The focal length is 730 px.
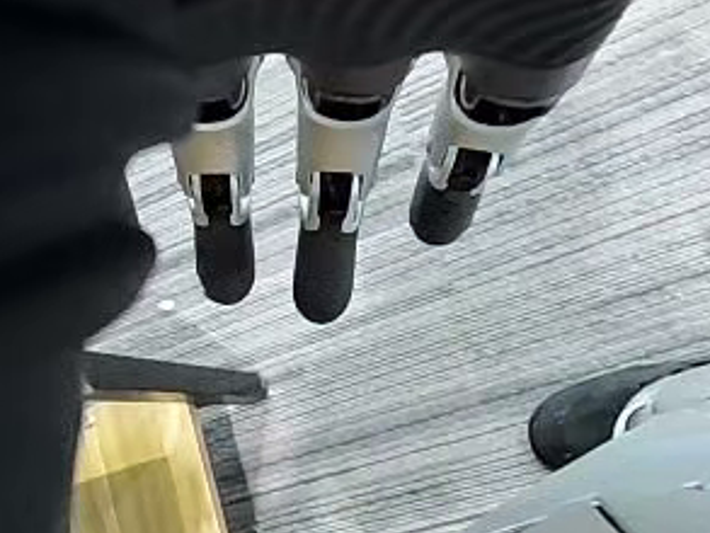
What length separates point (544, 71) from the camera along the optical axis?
0.120 metres

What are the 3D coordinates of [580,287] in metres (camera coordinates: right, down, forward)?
(0.155, 0.017, 0.526)

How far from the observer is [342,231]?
184 mm

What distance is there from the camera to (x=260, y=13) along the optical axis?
7.6 cm

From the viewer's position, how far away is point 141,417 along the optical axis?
512 millimetres

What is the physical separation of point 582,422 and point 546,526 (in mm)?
422

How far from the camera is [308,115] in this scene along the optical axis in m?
0.151

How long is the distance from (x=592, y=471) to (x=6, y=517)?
128mm

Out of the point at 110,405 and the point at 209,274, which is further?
the point at 110,405

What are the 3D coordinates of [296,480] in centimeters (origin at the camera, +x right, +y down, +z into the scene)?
(-4.6, 17.1, 55.8)

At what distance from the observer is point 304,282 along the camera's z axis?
0.650 feet

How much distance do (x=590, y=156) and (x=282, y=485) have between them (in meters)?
0.334

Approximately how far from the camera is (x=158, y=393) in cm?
46.1

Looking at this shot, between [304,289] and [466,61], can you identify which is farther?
[304,289]

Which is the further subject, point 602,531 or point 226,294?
point 226,294

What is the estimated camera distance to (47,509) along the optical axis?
59 mm

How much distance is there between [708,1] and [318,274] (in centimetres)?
45.8
